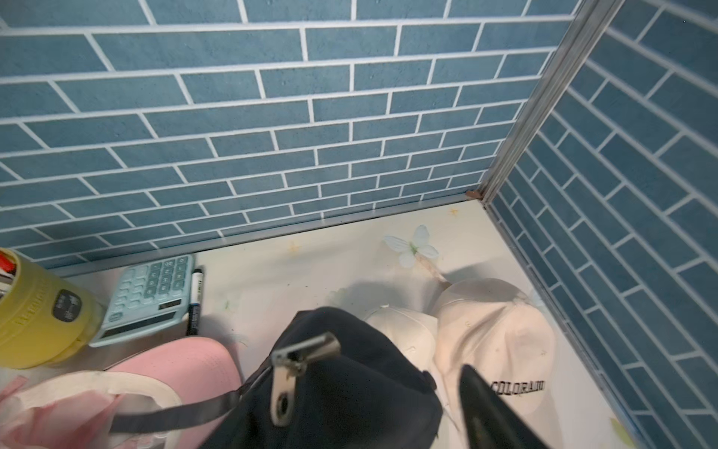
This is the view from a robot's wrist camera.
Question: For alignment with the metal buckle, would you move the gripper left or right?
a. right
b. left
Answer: b.

